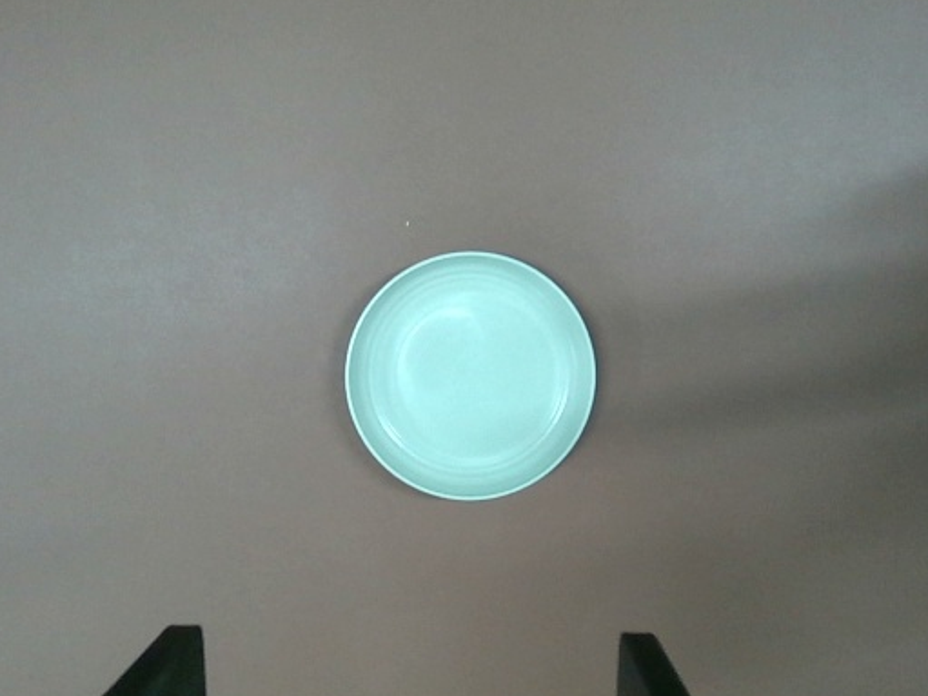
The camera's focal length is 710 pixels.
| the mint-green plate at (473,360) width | 19 centimeters |
